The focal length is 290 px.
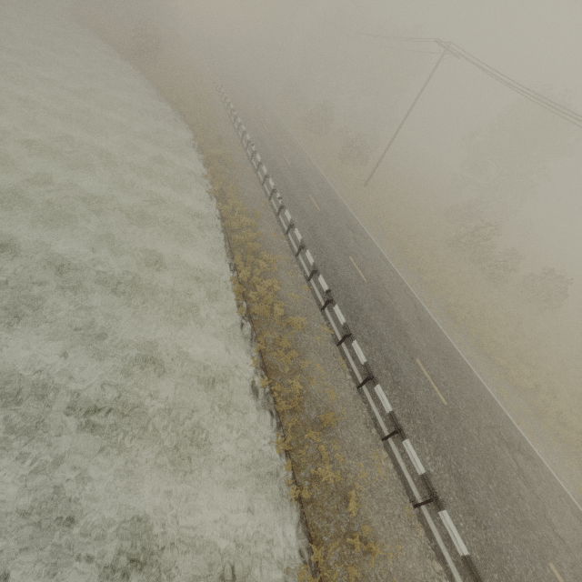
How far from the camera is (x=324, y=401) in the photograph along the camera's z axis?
35.1ft

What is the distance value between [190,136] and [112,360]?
2087 cm

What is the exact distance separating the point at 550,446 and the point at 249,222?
18.5 meters

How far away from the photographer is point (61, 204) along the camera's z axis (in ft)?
45.3

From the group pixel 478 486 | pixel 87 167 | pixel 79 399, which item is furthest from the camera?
pixel 87 167

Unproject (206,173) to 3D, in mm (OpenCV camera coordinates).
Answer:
(-5930, -8302, 20516)

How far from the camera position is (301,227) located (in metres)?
18.8

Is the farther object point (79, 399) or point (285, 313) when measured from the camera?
point (285, 313)

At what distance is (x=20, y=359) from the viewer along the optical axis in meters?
8.70

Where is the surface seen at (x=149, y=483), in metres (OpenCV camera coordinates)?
(-3.77, 5.13, 7.77)

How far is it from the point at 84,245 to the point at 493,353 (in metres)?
21.5

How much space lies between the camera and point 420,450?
10.5 metres

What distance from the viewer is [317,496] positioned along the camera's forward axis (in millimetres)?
8492

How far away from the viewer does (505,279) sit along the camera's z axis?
25.5 m

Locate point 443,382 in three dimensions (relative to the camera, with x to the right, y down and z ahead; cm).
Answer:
(695, 417, 1328)

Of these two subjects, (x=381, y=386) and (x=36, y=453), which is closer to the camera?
(x=36, y=453)

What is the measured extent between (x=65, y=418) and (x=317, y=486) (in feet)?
24.4

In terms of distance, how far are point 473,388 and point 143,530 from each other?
1402 centimetres

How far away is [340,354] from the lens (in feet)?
41.3

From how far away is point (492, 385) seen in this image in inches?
586

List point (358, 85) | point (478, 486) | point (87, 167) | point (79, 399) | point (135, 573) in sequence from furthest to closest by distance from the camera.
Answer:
point (358, 85)
point (87, 167)
point (478, 486)
point (79, 399)
point (135, 573)

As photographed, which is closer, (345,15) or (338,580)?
(338,580)
